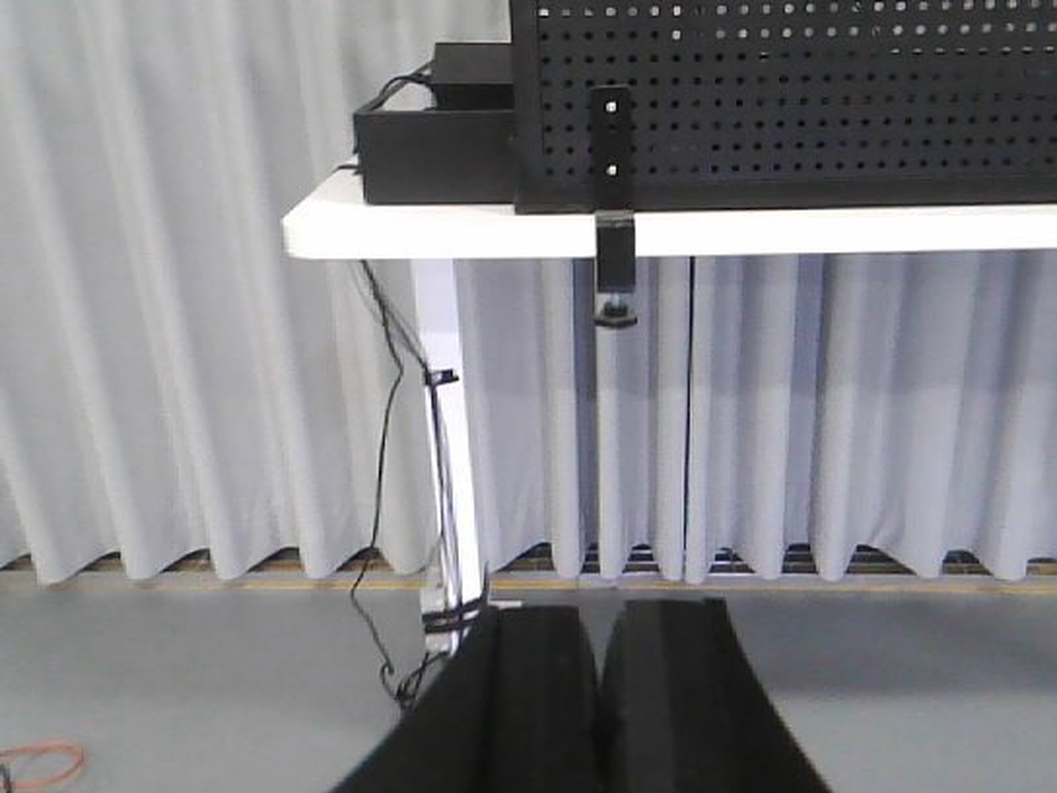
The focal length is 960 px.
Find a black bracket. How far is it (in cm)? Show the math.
Position in the image: (611, 102)
Opposite edges: (611, 86), (616, 327)
Span in the image = sqrt((616 - 611)^2 + (327 - 86)^2) = 241 px
Actual span: about 18.4 cm
Distance from the camera = focal length * actual span / span in the image = 960 * 18.4 / 241 = 73.3 cm
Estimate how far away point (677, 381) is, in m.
1.554
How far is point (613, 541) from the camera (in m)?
1.684
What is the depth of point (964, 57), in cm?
71.3
